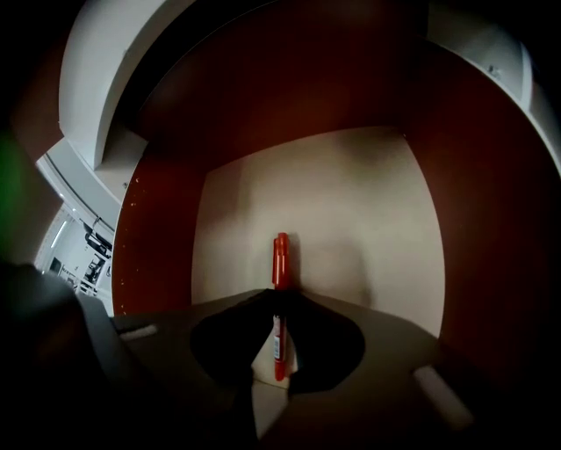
When you look at this photo, can you tell me which of the two, the spot at x=346, y=200 or the spot at x=175, y=272, is positioned farther away from the camera that took it?
A: the spot at x=346, y=200
B: the spot at x=175, y=272
B: the spot at x=175, y=272
Which lies at a shorter distance from the camera: the open drawer seen at x=350, y=202 or the spot at x=229, y=229?
A: the spot at x=229, y=229
B: the open drawer seen at x=350, y=202
B: the open drawer seen at x=350, y=202
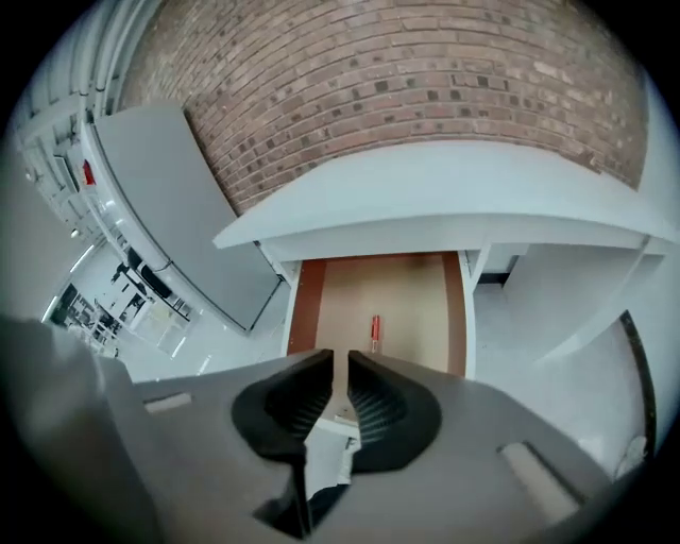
Which lies at a shorter distance from the camera: the spot at x=265, y=329 or the small red pen seen at x=375, y=329?
A: the small red pen seen at x=375, y=329
B: the spot at x=265, y=329
A: the small red pen seen at x=375, y=329
